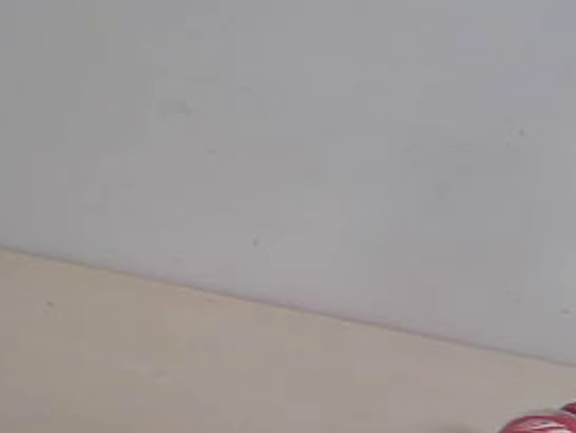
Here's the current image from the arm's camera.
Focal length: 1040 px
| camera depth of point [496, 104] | 0.717 m |
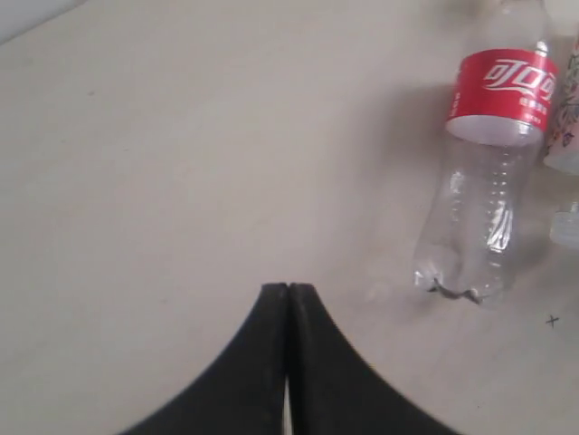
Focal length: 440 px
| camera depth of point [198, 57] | 0.344 m |
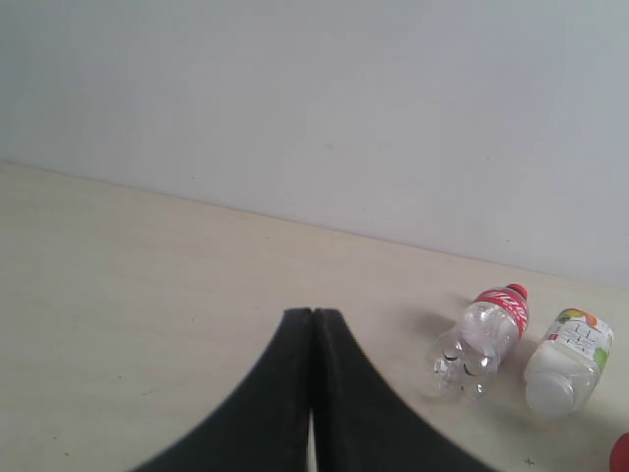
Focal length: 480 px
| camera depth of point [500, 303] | 0.526 m |
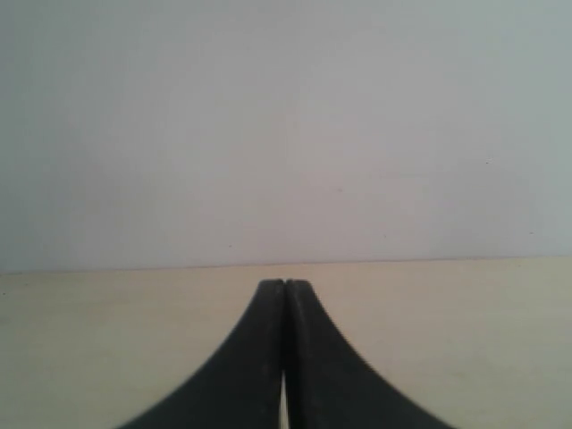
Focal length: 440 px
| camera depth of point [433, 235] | 0.721 m |
